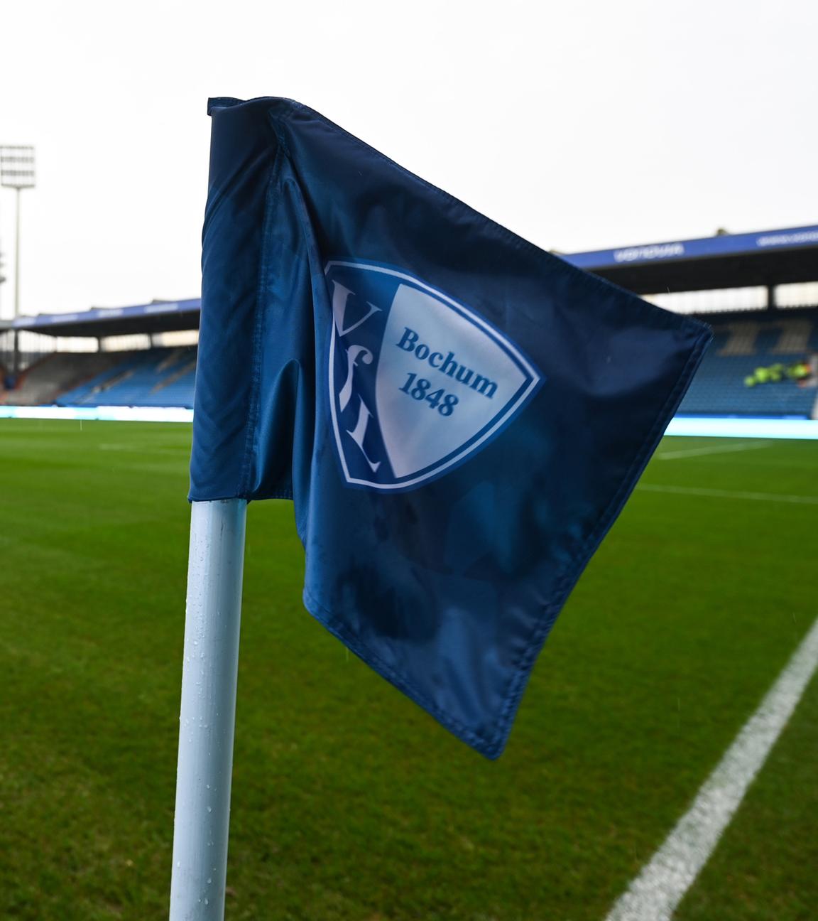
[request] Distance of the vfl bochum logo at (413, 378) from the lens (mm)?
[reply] 1089mm.
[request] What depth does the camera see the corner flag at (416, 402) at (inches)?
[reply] 42.9in.
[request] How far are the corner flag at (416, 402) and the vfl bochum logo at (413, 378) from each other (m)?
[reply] 0.023m.
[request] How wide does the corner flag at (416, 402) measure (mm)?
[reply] 438mm.
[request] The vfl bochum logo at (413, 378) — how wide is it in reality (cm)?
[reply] 20.5cm.
